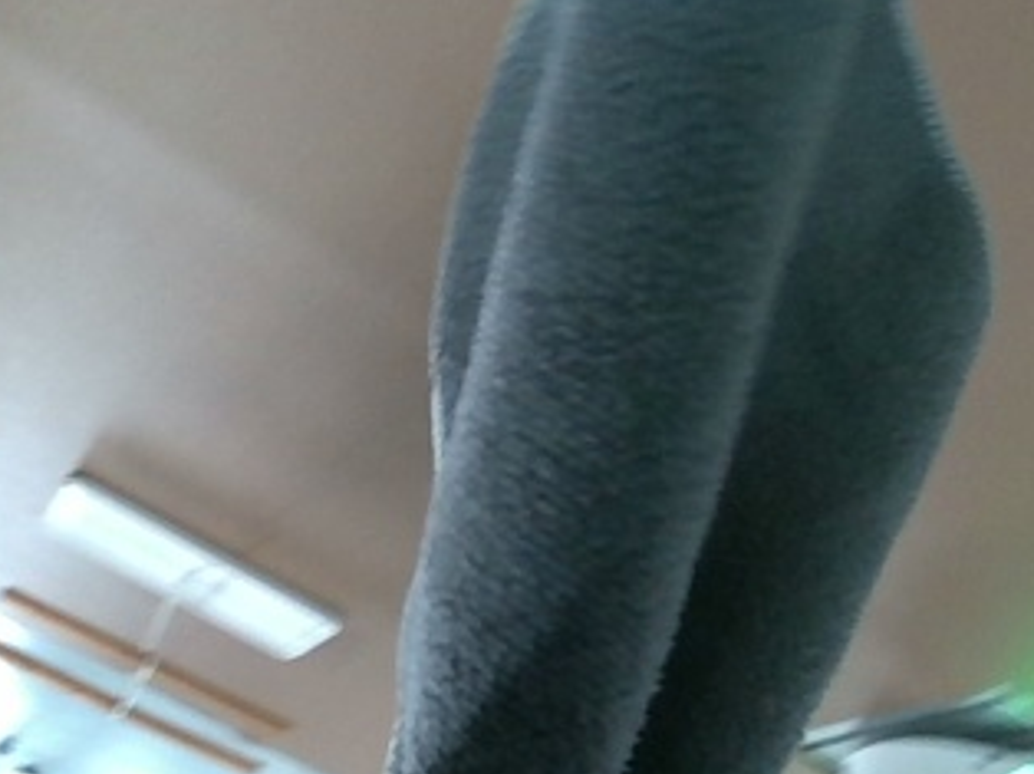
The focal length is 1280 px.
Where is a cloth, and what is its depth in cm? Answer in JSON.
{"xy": [709, 301], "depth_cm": 13.7}
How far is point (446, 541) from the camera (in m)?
0.147
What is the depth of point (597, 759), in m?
0.145
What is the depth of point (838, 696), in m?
0.854
